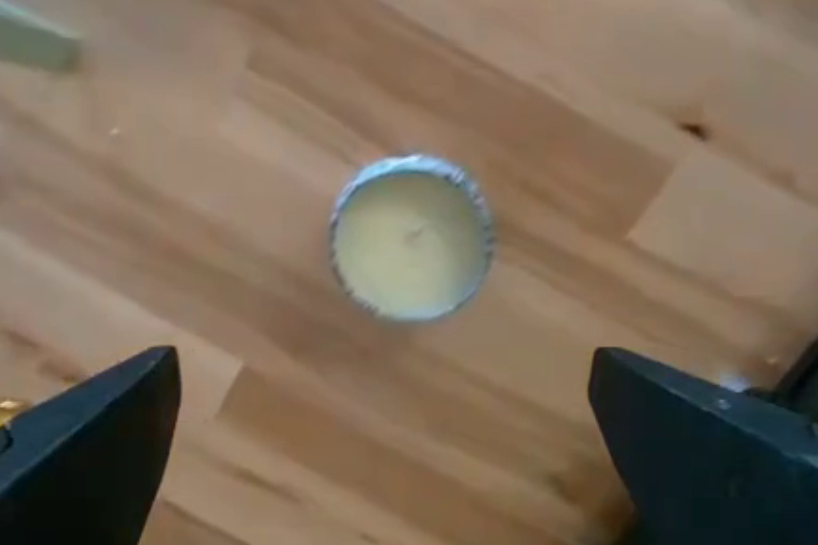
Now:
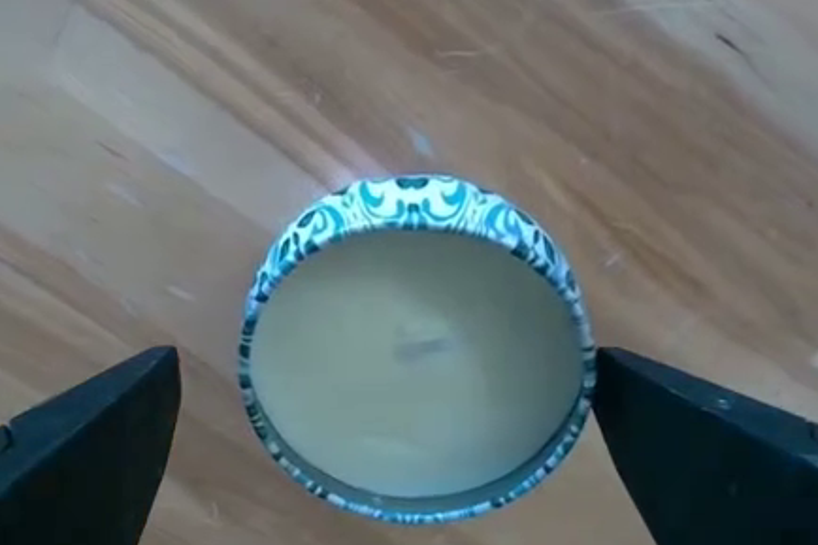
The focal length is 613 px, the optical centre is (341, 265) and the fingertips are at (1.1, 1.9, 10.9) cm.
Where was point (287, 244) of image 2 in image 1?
[345, 186]
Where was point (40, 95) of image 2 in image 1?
[214, 142]
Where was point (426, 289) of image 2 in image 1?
[411, 200]
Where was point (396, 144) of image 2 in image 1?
[391, 143]
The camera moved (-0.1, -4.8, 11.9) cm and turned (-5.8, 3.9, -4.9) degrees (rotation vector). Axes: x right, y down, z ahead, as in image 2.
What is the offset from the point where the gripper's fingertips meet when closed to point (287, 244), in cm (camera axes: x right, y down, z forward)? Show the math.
Same point in image 1: (345, 186)
Lens distortion: small
Corrected for the turn = (345, 186) rotated by (5.8, -3.9, 4.9) degrees = (312, 121)
Shift in y = 121 − 244 = -123 px
Pixels from centre = 121 − 265 = -144 px
Depth = (focal length × move down − pixels from centre × move ahead) / shift = (613 × (-4.8) − (-144) × 11.9) / (-123) = (-2942.4 − (-1713.6)) / (-123) = -1228.8 / (-123) = 10.0 cm
Right of the camera = (x − centre x) × depth / focal length = (287 − 341) × 10.0 / 613 = -0.9 cm
Down from the camera = (y − centre y) × depth / focal length = (244 − 265) × 10.0 / 613 = -0.3 cm
Offset = (right, down, depth) − fingertips = (-0.9, -0.3, 10.0) − (1.1, 1.9, 10.9) = (-2.0, -2.2, -0.9) cm
Between the fingers? no
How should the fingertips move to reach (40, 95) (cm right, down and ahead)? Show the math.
Same point in image 1: (214, 142)
Lens distortion: small
Corrected for the turn = (214, 142) rotated by (5.8, -3.9, 4.9) degrees = (180, 60)
Shift in x = 180 − 40 = 140 px
Pixels from centre = 180 − 341 = -161 px
Depth = (focal length × move right − pixels from centre × move ahead) / shift = (613 × (-0.1) − (-161) × 11.9) / 140 = (-61.3 − (-1915.9)) / 140 = 1854.6 / 140 = 13.2 cm
Right of the camera = (x − centre x) × depth / focal length = (40 − 341) × 13.2 / 613 = -6.5 cm
Down from the camera = (y − centre y) × depth / focal length = (95 − 265) × 13.2 / 613 = -3.7 cm
Offset = (right, down, depth) − fingertips = (-6.5, -3.7, 13.2) − (1.1, 1.9, 10.9) = (-7.6, -5.6, 2.3) cm
Between the fingers? no
